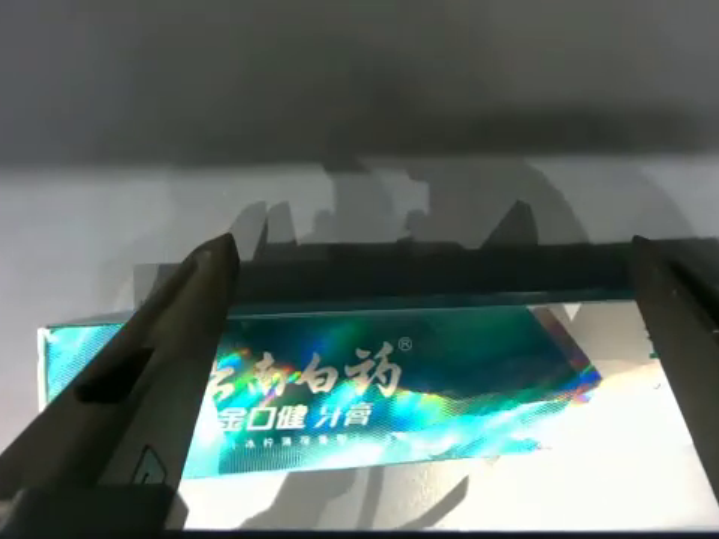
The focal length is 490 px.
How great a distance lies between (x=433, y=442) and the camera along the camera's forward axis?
0.14 m

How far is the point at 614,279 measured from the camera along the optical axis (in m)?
0.17

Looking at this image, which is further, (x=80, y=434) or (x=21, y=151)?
(x=21, y=151)

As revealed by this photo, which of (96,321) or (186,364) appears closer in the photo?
(186,364)

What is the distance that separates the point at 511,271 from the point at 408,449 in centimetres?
7.2

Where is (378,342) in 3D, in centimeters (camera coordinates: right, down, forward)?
(0.6, 2.1, 14.3)

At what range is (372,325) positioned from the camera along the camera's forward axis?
143mm

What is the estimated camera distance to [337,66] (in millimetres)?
179

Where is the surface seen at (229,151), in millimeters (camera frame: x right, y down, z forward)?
(-45, -41, 178)

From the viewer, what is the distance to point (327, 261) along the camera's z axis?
0.574 ft

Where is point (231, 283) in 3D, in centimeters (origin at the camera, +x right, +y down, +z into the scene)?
(-3.3, 0.4, 13.3)

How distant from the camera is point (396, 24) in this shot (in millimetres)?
180

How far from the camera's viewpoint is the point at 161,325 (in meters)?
0.10

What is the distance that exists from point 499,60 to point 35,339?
0.612 feet

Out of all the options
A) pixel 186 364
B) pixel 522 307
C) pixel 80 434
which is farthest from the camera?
pixel 522 307

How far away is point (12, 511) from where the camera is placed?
0.06 m

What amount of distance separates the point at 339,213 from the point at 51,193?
0.324ft

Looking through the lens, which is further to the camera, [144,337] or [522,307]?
[522,307]

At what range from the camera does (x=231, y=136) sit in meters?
0.18

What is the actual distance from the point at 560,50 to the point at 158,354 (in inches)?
6.62

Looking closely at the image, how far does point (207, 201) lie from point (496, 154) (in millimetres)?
103

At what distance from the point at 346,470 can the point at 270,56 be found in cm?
14.6

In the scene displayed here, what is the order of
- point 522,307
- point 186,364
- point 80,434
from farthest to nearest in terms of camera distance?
point 522,307, point 186,364, point 80,434
